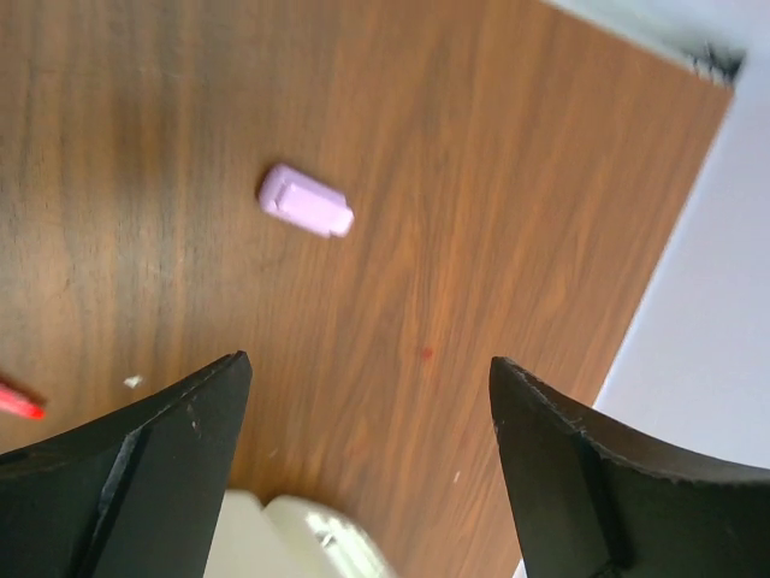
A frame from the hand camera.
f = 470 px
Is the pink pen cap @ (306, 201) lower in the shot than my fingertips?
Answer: No.
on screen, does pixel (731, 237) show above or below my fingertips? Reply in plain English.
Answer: In the photo, pixel (731, 237) is above the fingertips.
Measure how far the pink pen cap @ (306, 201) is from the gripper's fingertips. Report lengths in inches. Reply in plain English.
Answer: The gap between the jaw tips and the pink pen cap @ (306, 201) is about 4.4 in.
